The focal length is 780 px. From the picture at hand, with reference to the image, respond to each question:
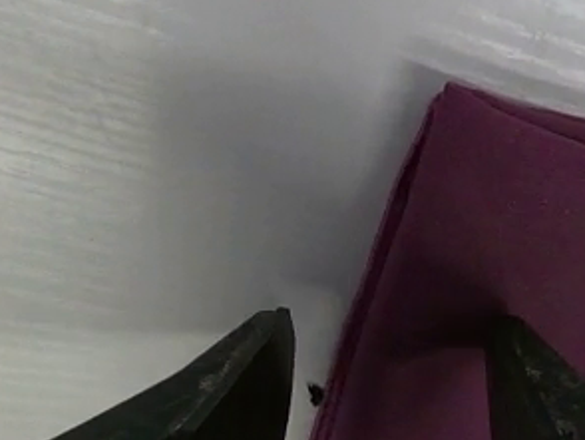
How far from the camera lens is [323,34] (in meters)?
0.13

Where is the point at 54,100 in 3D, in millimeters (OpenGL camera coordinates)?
(-39, 20, -140)

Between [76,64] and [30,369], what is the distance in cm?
6.3

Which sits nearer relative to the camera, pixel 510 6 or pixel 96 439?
pixel 96 439

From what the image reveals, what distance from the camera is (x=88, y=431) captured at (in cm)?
9.4

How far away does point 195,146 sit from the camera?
0.470 feet

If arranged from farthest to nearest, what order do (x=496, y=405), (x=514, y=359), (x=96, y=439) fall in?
(x=496, y=405), (x=514, y=359), (x=96, y=439)

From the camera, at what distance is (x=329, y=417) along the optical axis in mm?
164

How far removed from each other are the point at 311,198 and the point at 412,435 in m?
0.06

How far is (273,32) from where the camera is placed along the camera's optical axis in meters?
0.13

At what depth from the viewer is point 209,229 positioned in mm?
150

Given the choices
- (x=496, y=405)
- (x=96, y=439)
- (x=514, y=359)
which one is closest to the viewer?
(x=96, y=439)

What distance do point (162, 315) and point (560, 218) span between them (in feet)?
0.26

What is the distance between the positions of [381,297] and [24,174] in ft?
0.22

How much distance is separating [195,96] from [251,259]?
0.109ft

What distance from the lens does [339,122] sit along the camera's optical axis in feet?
0.46

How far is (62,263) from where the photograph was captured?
15.3 centimetres

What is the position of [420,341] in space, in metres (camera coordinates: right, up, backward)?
(0.026, -0.025, -0.156)

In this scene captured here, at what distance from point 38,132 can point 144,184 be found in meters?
0.02

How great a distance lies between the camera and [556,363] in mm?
110

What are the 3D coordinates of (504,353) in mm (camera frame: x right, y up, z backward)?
(36, -23, -127)

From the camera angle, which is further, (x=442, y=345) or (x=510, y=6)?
(x=442, y=345)

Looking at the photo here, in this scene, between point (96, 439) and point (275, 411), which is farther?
point (275, 411)
